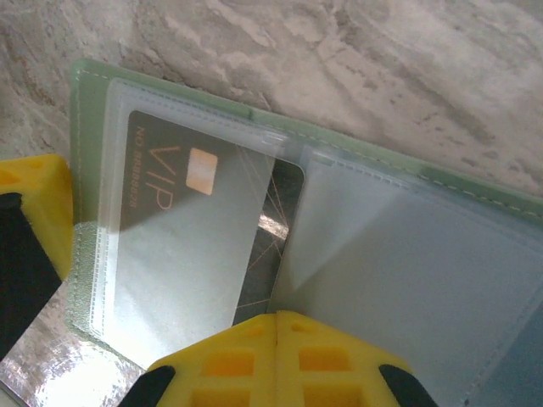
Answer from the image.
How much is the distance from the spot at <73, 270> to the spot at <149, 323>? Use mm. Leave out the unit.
39

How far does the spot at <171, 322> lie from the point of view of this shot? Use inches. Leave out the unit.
4.5

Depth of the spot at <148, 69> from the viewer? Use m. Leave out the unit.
0.099

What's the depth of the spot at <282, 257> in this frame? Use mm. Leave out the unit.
93

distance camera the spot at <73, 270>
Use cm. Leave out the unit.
12.8

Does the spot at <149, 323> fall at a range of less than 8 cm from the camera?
no

